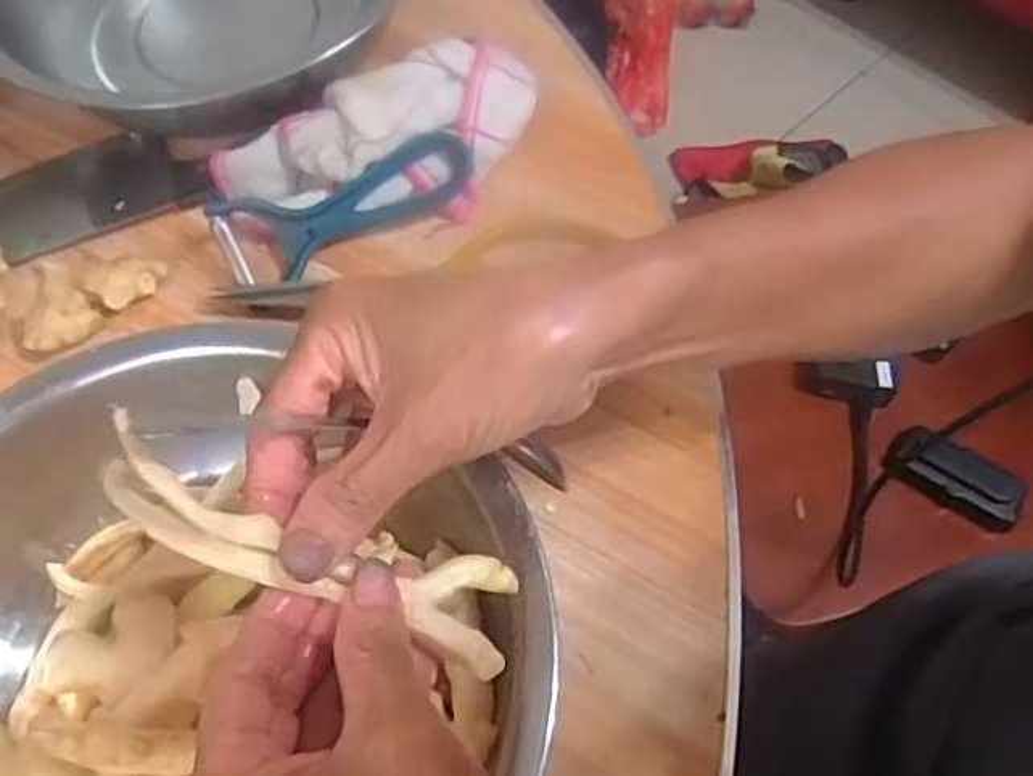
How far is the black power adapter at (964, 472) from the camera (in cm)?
75.8
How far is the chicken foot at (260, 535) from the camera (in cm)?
29.7
